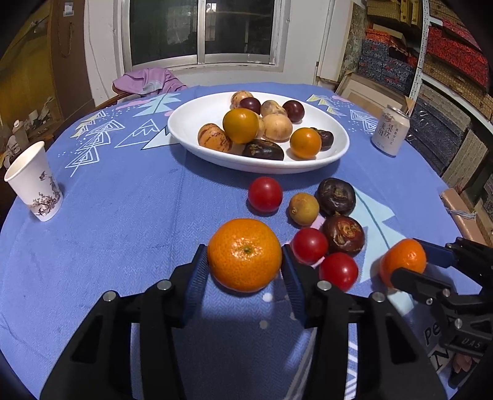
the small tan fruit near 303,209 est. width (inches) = 1
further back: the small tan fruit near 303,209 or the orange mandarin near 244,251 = small tan fruit
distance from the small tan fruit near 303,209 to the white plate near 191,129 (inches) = 8
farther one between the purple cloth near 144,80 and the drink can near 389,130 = purple cloth
